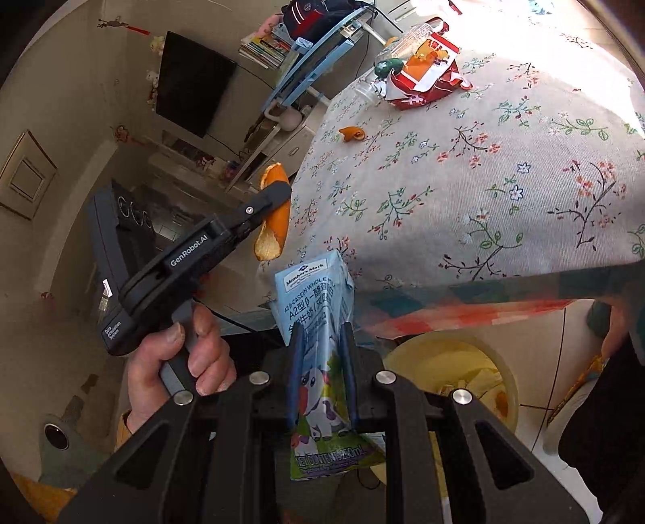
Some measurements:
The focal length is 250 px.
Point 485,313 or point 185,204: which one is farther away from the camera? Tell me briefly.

Depth comparison of point 485,313 and point 185,204: the farther is point 185,204.

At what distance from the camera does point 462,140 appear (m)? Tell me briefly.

The camera sees point 462,140 at a depth of 0.142 meters.

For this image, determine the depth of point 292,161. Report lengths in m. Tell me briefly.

The distance between the lens and point 292,161 is 1.746 meters.

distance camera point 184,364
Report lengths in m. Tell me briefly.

Along the camera's viewing axis, point 184,364 is 0.156 meters out.

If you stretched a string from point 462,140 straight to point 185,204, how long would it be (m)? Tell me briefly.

The estimated distance from point 185,204 to point 462,140 is 4.812 meters.

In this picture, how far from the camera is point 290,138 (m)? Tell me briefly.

Along the camera's viewing axis, point 290,138 is 1.505 meters out.

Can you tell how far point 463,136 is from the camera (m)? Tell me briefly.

In camera coordinates, point 463,136 has a depth of 0.142 meters.

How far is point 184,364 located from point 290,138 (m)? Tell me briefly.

The distance of point 184,364 from point 290,138 is about 1.670 meters.

